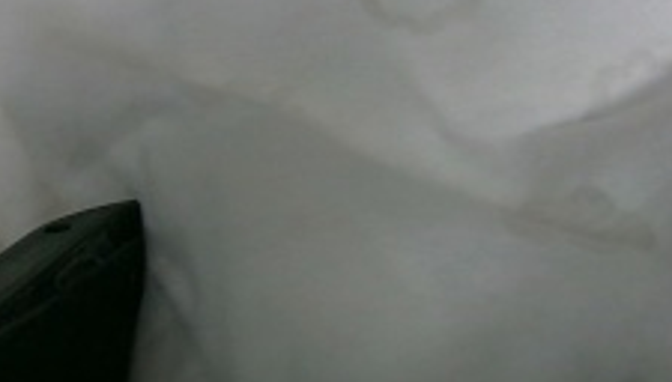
the point at (100, 225) depth value: 0.088 m.
real distance the point at (658, 85) to the point at (410, 28): 0.037 m.
distance camera to the point at (1, 374): 0.067 m.
distance from camera to the point at (571, 25): 0.097 m.
the point at (485, 22) distance from viewpoint: 0.095 m.
depth at the point at (458, 70): 0.095 m.
